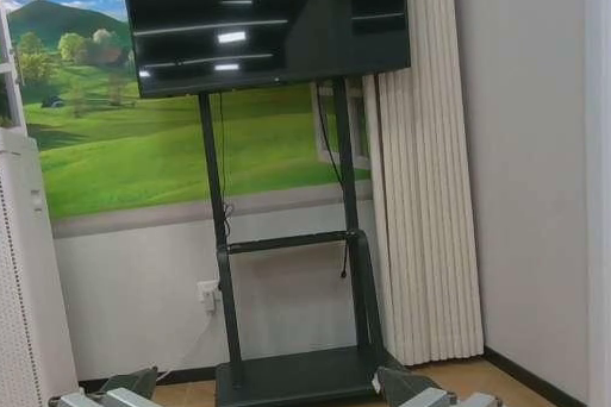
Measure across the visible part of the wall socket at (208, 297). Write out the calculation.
Actual span ~ 13.2 cm
Edge pixels: (207, 281), (209, 312)
Apparent span = sqrt((209 - 207)**2 + (312 - 281)**2) = 31 px
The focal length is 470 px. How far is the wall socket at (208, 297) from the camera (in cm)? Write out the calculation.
Distance = focal length * actual span / apparent span = 470 * 13.2 / 31 = 200.1 cm
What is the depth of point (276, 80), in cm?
163.4
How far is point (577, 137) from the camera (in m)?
1.276
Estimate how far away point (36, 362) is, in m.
1.508
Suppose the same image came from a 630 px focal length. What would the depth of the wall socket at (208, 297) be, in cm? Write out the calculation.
Distance = focal length * actual span / apparent span = 630 * 13.2 / 31 = 268.3 cm
